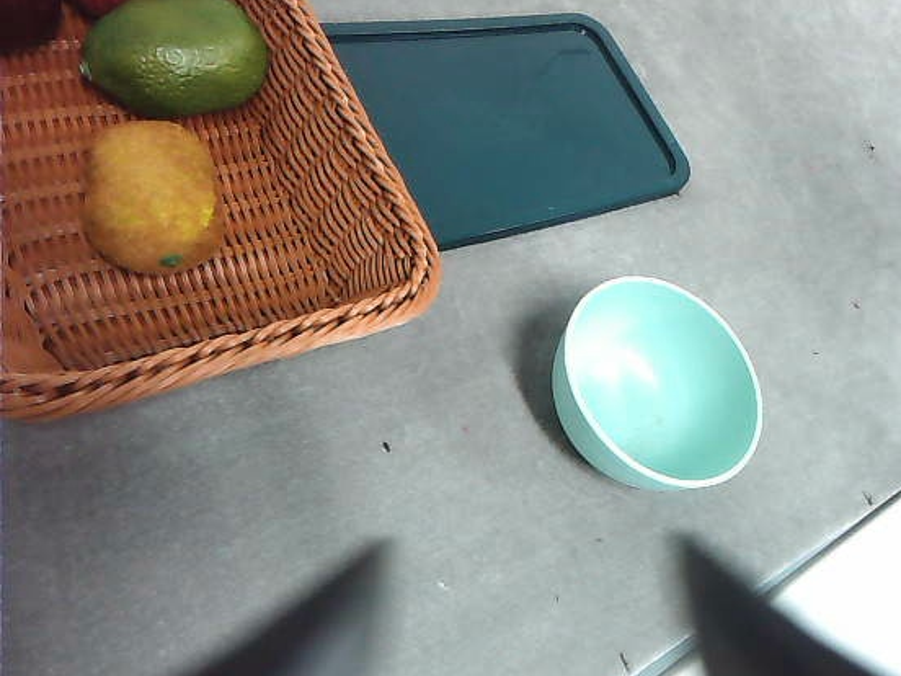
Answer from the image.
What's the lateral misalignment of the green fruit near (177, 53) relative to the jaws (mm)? 165 mm left, approximately.
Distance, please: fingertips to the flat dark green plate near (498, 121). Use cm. The gap is 41.8 cm.
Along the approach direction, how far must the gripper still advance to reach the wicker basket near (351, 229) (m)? It's 0.265 m.
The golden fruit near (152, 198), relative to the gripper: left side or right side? My answer: left.
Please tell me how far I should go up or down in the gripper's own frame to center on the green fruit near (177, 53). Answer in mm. The up/down offset of the green fruit near (177, 53) from the tool axis, in gripper coordinates, is 91 mm up.
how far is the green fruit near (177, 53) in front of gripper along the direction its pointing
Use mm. 266 mm from the fingertips.
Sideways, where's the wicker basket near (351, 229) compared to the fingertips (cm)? Probably 9.2 cm left.
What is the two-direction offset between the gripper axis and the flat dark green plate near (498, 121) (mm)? The gripper should go 25 mm left and 57 mm up.
